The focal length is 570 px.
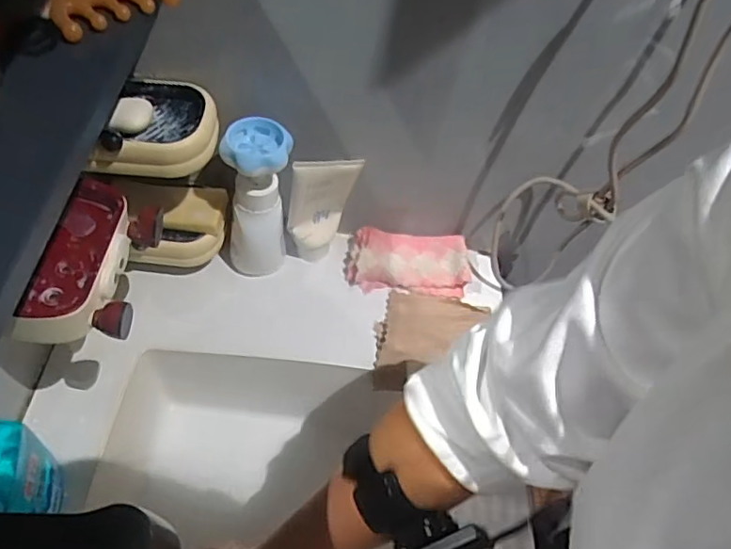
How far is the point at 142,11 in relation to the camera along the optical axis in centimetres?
43.6

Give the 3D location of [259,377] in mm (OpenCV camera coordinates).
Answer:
(-123, 117, 643)

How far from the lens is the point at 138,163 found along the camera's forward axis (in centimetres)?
52.0

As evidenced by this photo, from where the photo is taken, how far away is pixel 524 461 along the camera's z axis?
35.0 cm

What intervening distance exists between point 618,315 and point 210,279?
1.627 ft

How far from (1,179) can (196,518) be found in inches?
15.87

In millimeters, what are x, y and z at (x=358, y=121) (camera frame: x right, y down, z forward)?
(-9, -161, 601)

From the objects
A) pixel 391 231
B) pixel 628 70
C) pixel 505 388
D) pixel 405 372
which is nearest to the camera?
pixel 505 388

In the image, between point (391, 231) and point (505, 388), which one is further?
point (391, 231)

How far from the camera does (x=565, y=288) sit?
0.365 meters

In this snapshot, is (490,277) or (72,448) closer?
(72,448)

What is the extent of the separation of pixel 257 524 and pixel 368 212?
0.381 m

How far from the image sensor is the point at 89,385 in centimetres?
57.1

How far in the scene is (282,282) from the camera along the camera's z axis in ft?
2.279

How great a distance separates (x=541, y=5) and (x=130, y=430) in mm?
593

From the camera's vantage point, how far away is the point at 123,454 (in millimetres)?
610

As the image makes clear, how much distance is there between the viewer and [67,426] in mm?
541

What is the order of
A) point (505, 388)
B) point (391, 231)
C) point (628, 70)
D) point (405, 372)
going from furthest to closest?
point (391, 231) → point (405, 372) → point (628, 70) → point (505, 388)

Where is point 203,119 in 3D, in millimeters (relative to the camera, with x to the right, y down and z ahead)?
(-153, -146, 524)

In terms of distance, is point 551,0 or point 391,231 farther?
point 391,231

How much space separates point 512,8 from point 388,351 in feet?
1.171

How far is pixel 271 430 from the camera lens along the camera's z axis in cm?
67.9

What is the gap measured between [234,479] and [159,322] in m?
0.203
